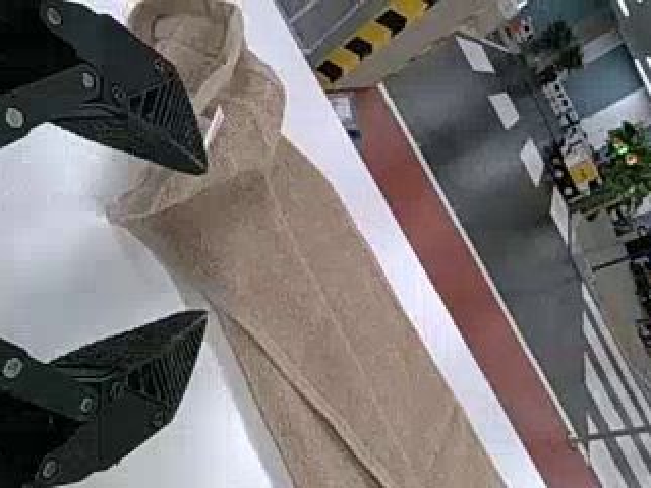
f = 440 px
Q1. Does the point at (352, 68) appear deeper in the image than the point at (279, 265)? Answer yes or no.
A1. yes

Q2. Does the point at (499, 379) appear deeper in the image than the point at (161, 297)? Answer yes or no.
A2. yes

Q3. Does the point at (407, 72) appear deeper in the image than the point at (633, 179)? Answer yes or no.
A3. no

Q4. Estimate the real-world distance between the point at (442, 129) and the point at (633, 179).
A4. 5.81 m

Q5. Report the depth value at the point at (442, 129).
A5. 3.68 m

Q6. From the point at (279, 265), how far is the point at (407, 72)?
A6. 3.65 m

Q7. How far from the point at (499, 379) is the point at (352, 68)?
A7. 1.91 m

